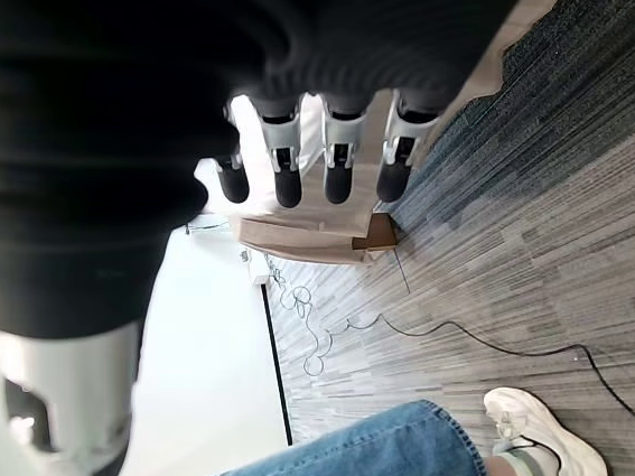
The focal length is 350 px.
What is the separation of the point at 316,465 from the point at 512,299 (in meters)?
0.586

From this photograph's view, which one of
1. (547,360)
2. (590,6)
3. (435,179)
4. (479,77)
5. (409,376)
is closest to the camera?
(479,77)

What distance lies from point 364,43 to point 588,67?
0.789 meters

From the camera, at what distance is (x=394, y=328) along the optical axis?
124.0cm

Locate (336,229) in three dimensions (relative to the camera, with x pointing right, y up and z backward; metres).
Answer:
(0.045, 0.021, -0.871)

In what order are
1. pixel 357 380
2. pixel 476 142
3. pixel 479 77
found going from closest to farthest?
pixel 479 77, pixel 476 142, pixel 357 380

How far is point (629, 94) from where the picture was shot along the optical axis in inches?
24.44

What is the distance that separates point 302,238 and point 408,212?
0.372m

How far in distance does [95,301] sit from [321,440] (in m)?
0.573

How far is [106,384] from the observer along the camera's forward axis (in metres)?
0.077

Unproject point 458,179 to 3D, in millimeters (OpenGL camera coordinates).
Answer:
(354, 145, -948)

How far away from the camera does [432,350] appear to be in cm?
108.1

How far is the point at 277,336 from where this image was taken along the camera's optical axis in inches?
99.13

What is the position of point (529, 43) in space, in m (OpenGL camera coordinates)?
(0.414, 0.383, -0.765)

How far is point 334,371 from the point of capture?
1.709 metres

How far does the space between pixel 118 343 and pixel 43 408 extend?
0.072ft

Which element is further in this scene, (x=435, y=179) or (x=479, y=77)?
(x=435, y=179)

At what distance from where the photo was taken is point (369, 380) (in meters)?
1.423

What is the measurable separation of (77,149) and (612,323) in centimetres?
84.5

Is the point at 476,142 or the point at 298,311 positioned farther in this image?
the point at 298,311

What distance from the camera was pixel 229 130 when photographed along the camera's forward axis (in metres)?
0.073

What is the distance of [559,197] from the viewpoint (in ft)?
2.410

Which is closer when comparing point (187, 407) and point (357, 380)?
point (357, 380)
